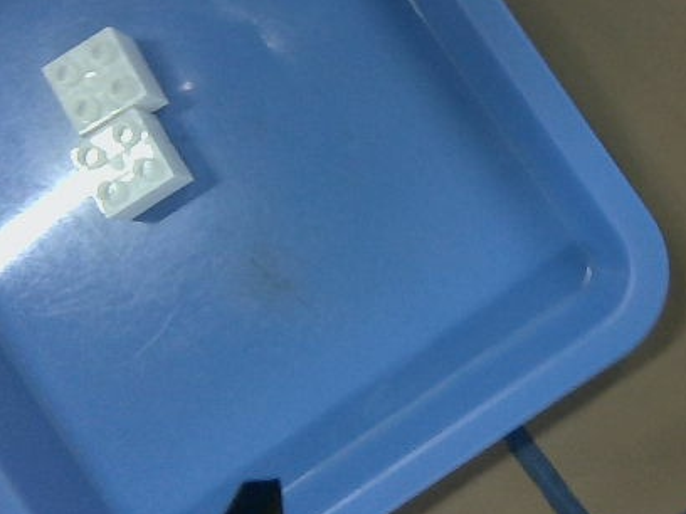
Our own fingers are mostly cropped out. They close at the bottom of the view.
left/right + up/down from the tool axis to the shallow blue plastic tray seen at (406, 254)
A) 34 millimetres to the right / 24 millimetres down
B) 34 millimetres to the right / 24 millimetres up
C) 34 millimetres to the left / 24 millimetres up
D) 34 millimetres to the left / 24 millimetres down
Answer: C) 34 millimetres to the left / 24 millimetres up
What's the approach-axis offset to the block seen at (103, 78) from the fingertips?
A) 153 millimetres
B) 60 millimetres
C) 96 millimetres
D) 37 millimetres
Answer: A) 153 millimetres
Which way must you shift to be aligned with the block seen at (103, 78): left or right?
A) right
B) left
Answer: B) left
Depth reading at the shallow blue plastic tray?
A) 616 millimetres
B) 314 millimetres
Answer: B) 314 millimetres
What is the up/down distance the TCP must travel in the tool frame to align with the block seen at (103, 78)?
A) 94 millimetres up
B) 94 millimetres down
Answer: A) 94 millimetres up
